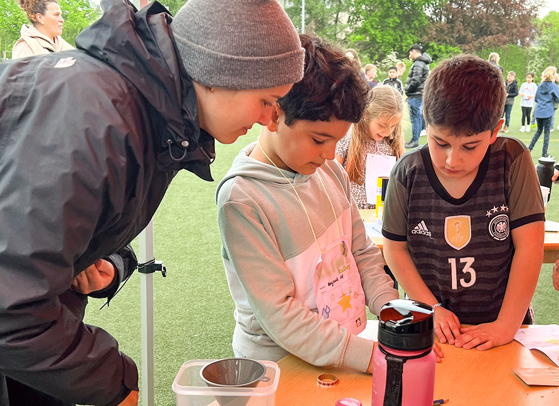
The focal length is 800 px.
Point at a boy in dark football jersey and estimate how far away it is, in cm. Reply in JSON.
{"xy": [467, 211], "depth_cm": 155.1}
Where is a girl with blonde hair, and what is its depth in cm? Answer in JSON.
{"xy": [372, 138], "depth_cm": 283.9}
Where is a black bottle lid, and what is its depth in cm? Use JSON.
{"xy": [406, 325], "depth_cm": 99.3}
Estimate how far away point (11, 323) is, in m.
0.970
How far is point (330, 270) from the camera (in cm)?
138.2
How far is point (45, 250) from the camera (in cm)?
95.8
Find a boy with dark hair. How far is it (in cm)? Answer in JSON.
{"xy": [303, 227], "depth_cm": 140.2}
